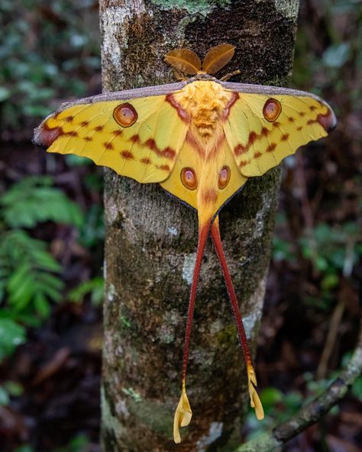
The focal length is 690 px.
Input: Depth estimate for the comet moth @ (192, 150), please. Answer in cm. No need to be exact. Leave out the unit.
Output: 42
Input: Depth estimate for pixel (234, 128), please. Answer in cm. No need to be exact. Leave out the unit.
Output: 42
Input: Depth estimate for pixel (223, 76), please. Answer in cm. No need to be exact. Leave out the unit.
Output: 42
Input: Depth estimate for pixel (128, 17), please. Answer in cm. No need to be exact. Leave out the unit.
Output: 41
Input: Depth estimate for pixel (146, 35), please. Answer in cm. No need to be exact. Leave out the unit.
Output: 41
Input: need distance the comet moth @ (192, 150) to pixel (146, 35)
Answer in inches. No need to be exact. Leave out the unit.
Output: 3
